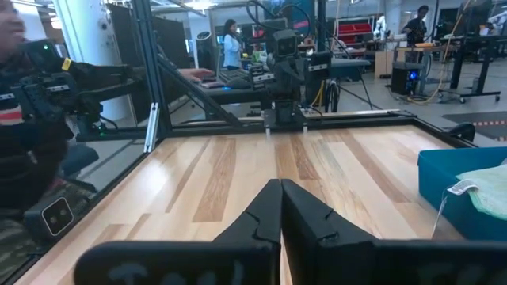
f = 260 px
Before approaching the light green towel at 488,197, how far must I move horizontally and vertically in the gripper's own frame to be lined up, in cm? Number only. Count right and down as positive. +23.4, +9.0
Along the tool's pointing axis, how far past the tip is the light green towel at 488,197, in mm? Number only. 134
